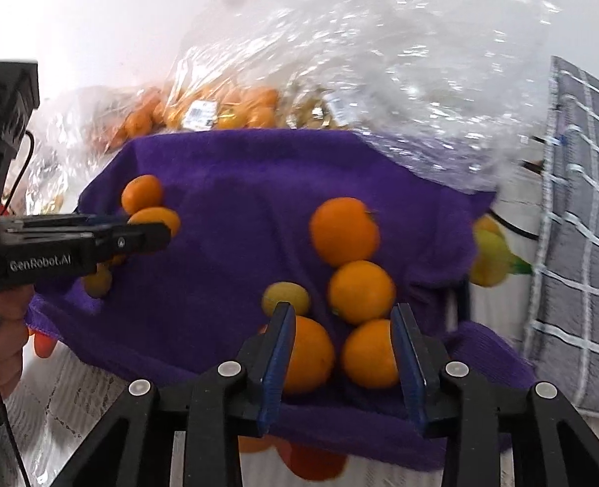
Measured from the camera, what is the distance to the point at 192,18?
13.05 inches

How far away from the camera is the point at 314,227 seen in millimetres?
178

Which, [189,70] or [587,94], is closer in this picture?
[587,94]

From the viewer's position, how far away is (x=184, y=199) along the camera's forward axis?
263 millimetres

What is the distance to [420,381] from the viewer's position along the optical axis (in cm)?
6.9

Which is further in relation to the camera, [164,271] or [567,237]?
[164,271]

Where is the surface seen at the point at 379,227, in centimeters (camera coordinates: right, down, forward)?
(5.5, -1.1, 20.4)

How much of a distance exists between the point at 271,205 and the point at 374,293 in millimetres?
118

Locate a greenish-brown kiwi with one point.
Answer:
[286,298]

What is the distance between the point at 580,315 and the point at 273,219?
0.219m

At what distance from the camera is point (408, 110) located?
219 mm

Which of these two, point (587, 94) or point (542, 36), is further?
point (587, 94)

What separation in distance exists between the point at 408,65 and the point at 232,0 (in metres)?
0.219

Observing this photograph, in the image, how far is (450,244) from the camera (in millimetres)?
158

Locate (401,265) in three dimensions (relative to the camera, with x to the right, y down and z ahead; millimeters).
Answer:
(63, 14, 181)

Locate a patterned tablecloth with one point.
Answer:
(89, 397)

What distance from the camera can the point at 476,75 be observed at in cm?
17.5

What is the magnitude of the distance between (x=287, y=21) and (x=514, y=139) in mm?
271

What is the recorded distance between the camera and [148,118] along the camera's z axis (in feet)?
1.218
